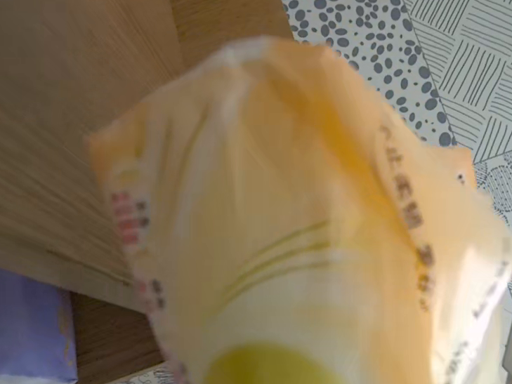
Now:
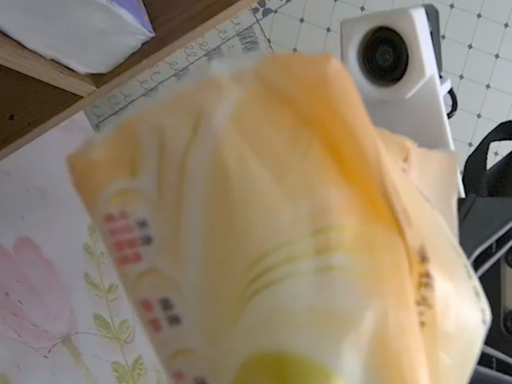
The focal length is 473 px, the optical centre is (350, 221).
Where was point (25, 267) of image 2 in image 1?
out of view
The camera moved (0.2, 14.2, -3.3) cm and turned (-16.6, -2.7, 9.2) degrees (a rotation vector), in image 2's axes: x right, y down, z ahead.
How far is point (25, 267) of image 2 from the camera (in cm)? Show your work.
Match in image 1: out of view, so can't triangulate
Depth ≈ 43.4 cm
